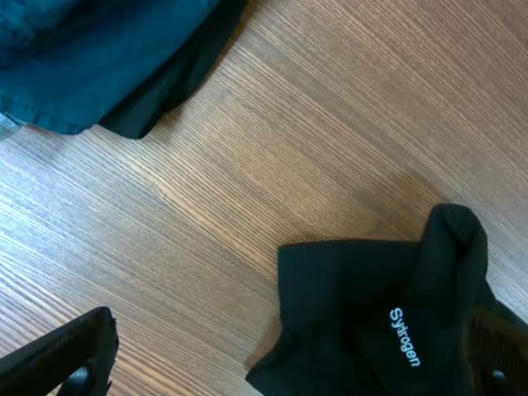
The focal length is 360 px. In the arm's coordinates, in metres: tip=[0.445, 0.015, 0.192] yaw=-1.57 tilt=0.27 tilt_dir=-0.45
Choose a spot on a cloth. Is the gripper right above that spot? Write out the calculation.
Cloth: at (381, 297)
Going straight down, the gripper lands at: (260, 188)
Gap right in the picture: about 0.101 m
Gap up in the picture: about -0.092 m
Picture right, in the arm's axes = (cos(yaw), sin(yaw)) = (cos(-1.57), sin(-1.57)) = (0.001, -1.000)
Picture up, in the arm's axes = (-sin(yaw), cos(yaw)) = (1.000, 0.001)
Move = gap right * picture right + gap up * picture up = 0.101 * (0.001, -1.000) + (-0.092) * (1.000, 0.001) = (-0.092, -0.101) m
New position = tip + move = (0.445, 0.015) + (-0.092, -0.101) = (0.353, -0.086) m
Length of the move = sqrt((-0.092)^2 + (-0.101)^2) = 0.137 m
Lined up (within 0.02 m)? 0.137 >= 0.02, so no
